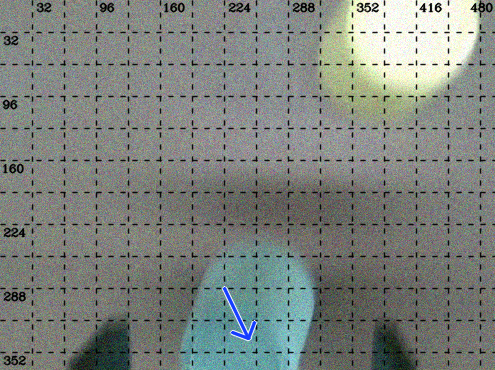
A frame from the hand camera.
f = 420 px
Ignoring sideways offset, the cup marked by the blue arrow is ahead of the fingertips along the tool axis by 0.025 m.
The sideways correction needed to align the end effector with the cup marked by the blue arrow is 0.005 m left.
